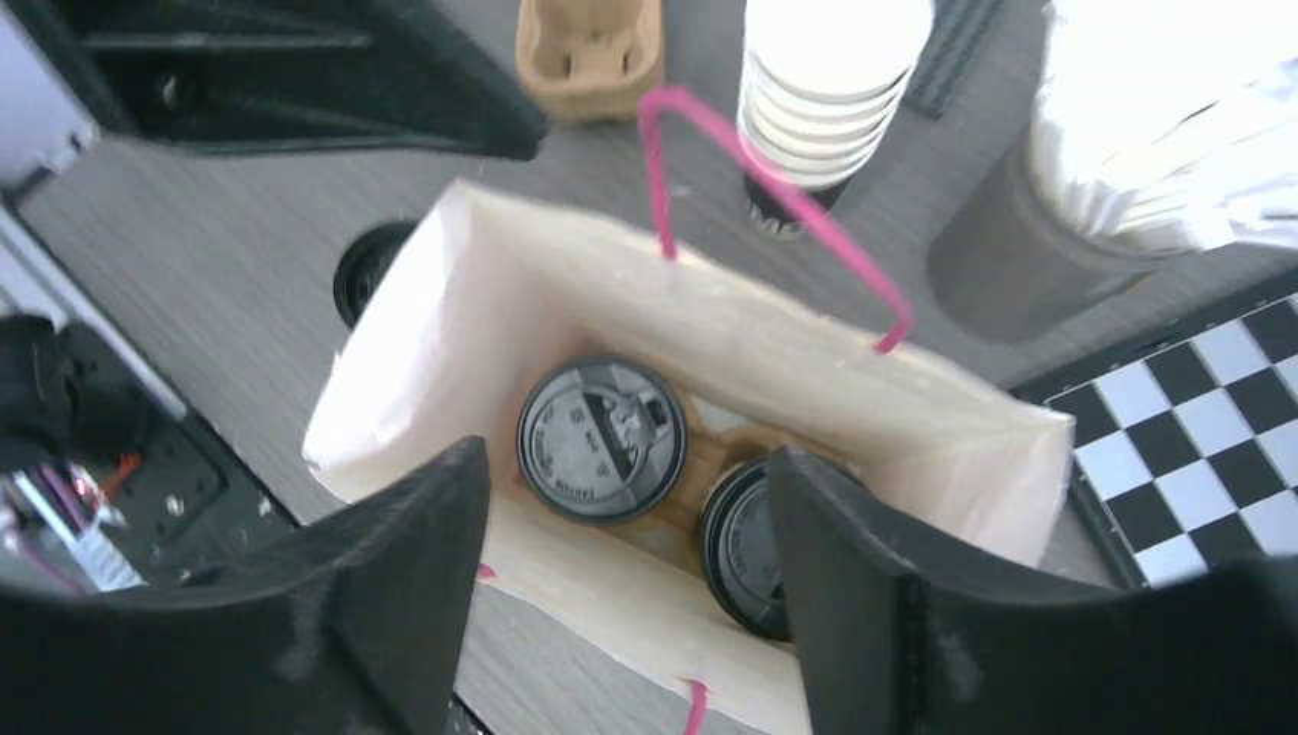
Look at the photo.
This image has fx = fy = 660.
Question: Estimate the camera's range to the bag located at [528, 284]. Report lengths in inches. Return JSON.
Answer: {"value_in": 11}

Question: Tell me the width of the black lid located at [602, 421] in the real world. Report lengths in inches. Return JSON.
Answer: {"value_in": 3}

Question: Tell me the distance from the viewpoint to the black lid located at [602, 421]. Report lengths in inches. Return JSON.
Answer: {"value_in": 13}

